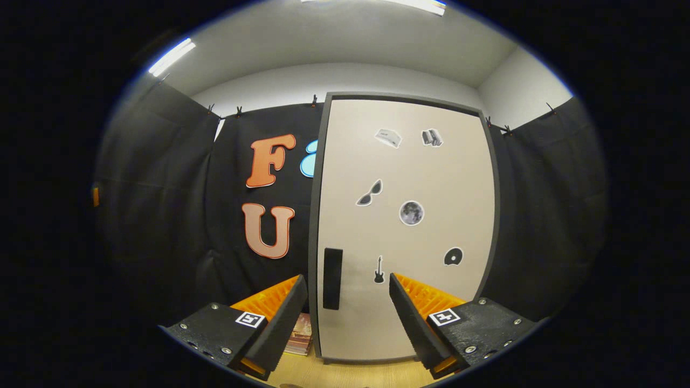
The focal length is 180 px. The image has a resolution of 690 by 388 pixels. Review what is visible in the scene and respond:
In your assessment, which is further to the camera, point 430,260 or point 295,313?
point 430,260

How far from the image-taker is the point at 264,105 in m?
1.095

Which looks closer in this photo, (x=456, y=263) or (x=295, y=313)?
(x=295, y=313)

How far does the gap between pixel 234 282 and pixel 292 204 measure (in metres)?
0.688

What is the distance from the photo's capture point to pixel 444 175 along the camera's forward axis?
296 millimetres

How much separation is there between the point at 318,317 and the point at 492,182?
506mm

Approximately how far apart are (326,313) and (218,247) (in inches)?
35.05

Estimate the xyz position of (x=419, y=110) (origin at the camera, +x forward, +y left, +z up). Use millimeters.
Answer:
(316, -165, 222)

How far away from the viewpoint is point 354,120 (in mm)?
326

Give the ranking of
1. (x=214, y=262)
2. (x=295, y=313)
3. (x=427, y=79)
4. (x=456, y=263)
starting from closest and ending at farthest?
(x=295, y=313) → (x=456, y=263) → (x=214, y=262) → (x=427, y=79)

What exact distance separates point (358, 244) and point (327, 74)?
1506 millimetres

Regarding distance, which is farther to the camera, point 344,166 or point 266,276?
point 266,276

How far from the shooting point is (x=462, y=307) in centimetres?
6.3

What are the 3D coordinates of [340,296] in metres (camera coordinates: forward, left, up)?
(0.291, 0.010, -0.220)

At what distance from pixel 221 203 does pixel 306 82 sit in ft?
3.968

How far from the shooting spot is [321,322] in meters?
0.284

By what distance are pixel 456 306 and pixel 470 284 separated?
0.317 metres

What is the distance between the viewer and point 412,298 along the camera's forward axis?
9.9 cm

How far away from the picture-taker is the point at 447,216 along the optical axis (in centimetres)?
28.8

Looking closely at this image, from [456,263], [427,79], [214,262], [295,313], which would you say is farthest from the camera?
[427,79]

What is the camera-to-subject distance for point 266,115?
0.861 m

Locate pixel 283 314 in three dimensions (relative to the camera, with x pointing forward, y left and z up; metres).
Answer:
(0.082, 0.041, -0.085)

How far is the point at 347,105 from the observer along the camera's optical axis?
331mm
